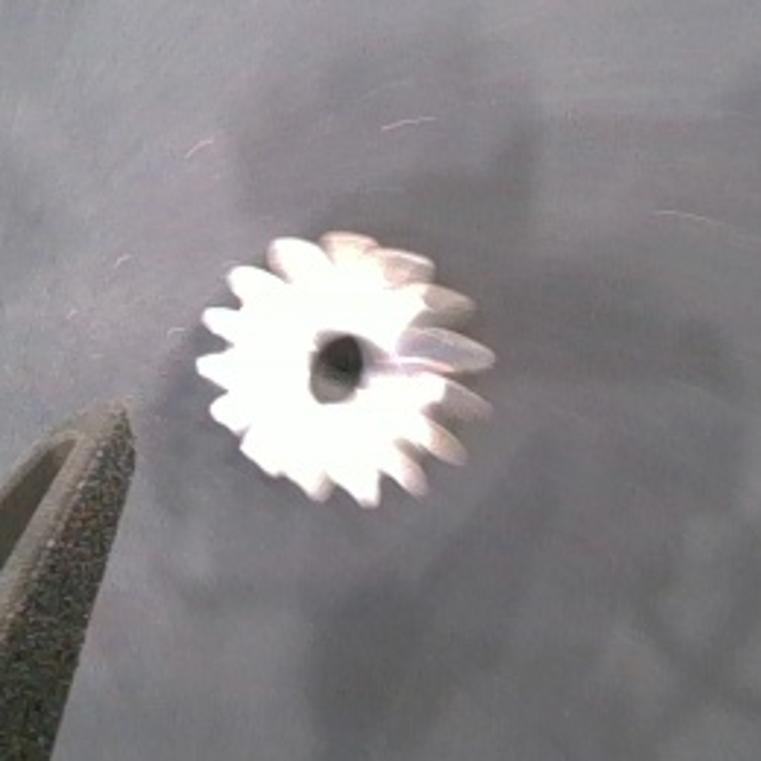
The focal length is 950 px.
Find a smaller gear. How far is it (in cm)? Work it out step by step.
Position in the image: (346, 355)
Endpoints: (227, 307), (453, 420)
Apparent size = sqrt((453 - 227)^2 + (420 - 307)^2) = 253 px
Physical size: about 4.8 cm
Distance from the camera = focal length * physical size / apparent size = 950 * 4.8 / 253 = 18.0 cm
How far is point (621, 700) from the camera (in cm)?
23.6
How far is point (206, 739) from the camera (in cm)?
24.3
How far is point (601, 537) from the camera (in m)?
0.222
